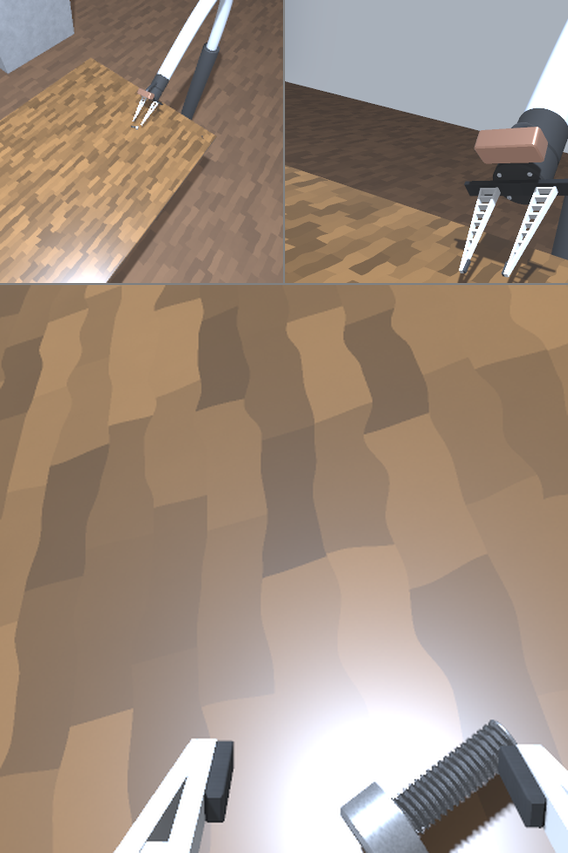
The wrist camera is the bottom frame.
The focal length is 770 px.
Prompt: How much lateral travel brings the tool tip in line with the bolt? A rough figure will do.
Response: 1 centimeter to the right

Prompt: To get the bolt straight ahead of the gripper, up or down in its camera view?
Response: down

Prompt: i need the depth for the bolt
A rough figure will do.
Response: ~13 centimeters

